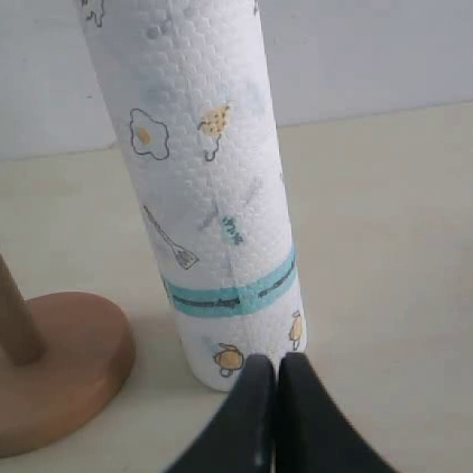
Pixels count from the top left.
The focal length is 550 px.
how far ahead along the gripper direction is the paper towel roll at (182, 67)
0.146 m
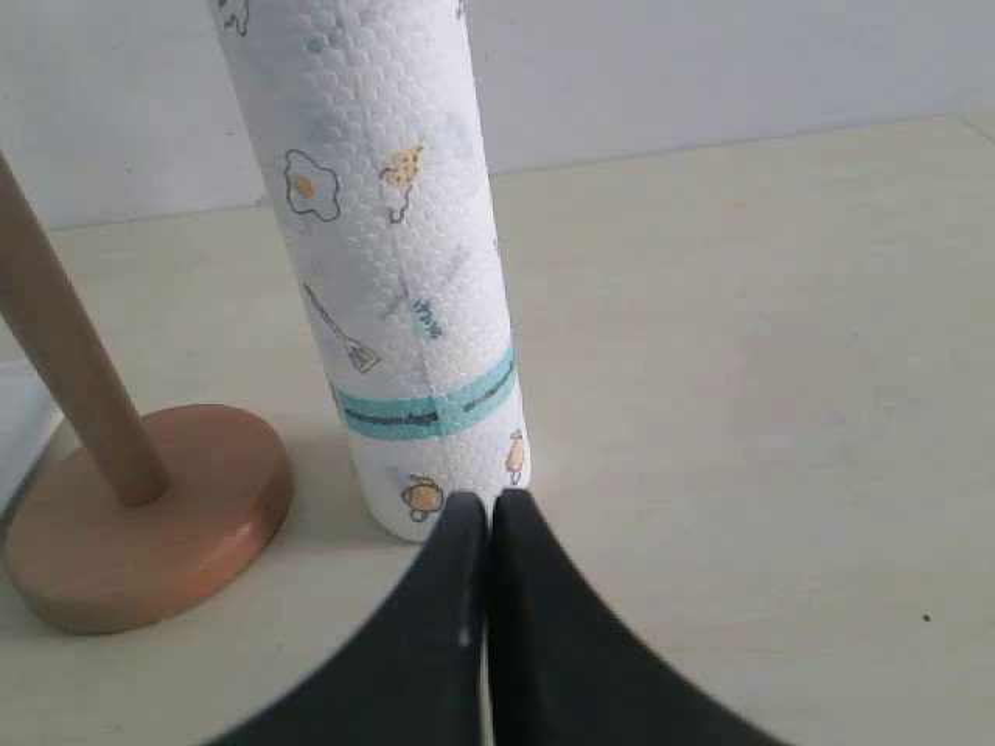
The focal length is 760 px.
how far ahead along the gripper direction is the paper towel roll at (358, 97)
0.147 m
